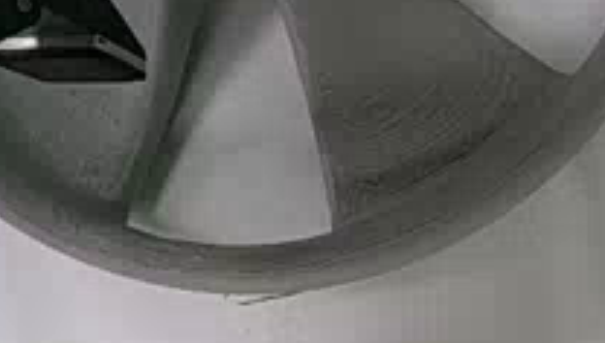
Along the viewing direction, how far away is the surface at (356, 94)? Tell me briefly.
It's about 21.4 cm away.

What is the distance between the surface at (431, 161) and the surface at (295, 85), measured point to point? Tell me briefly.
It's about 6.4 cm.

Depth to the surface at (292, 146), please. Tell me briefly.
That's 24.0 cm.

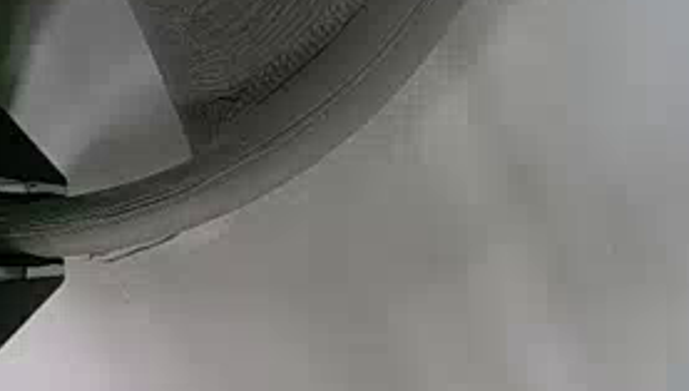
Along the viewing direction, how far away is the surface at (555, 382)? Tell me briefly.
It's about 18.1 cm away.

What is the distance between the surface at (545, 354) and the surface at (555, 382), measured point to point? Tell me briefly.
It's about 1.0 cm.

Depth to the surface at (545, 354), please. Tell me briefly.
That's 18.1 cm.

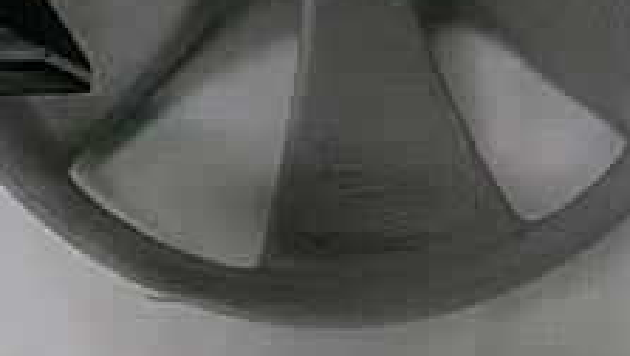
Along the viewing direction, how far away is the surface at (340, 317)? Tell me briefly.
It's about 19.1 cm away.

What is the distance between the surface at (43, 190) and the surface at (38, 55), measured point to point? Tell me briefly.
It's about 7.4 cm.

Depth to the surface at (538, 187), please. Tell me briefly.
That's 22.9 cm.

